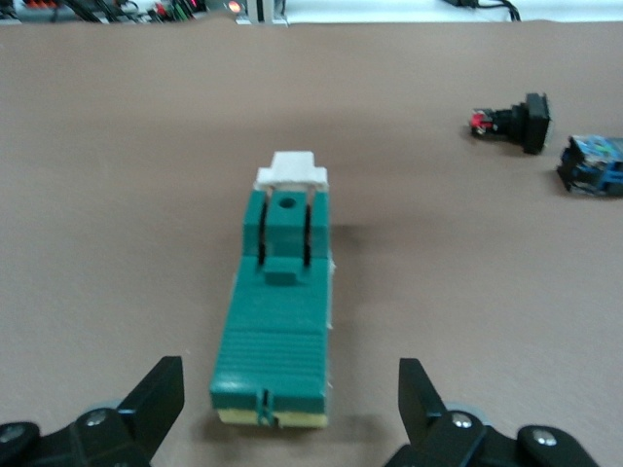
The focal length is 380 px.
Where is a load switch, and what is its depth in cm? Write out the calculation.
Pixel: (283, 311)
Edge pixels: (232, 286), (331, 290)
Span in the image = sqrt((331 - 232)^2 + (290 - 286)^2) = 99 px
True span: about 4.5 cm
Distance = focal length * true span / span in the image = 380 * 4.5 / 99 = 17.3 cm
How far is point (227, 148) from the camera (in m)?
0.321
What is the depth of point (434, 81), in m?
0.434
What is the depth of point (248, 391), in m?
0.137
